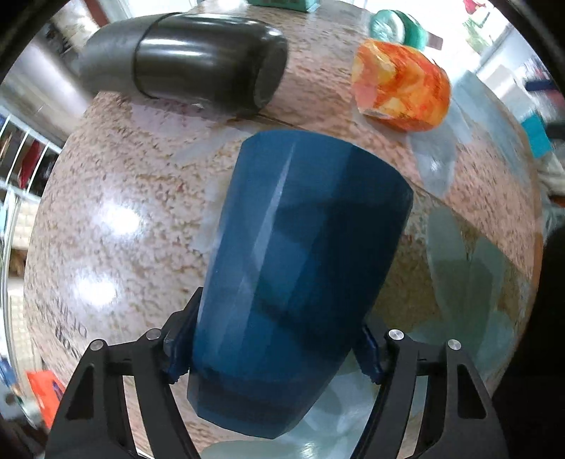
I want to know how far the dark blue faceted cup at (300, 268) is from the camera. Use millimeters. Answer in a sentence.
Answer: From where the picture was taken, the dark blue faceted cup at (300, 268) is about 63 mm away.
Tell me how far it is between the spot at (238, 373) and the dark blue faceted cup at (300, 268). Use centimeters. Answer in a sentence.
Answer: The segment joining the spot at (238, 373) and the dark blue faceted cup at (300, 268) has a length of 4.7 cm.
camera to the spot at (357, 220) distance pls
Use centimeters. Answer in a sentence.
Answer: The distance from the camera to the spot at (357, 220) is 6.1 cm.
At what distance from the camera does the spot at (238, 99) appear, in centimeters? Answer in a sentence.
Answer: The range from the camera to the spot at (238, 99) is 9.9 cm.
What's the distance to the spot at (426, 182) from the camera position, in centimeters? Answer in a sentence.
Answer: From where the picture was taken, the spot at (426, 182) is about 12.7 cm away.
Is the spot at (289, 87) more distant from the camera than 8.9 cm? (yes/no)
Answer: Yes
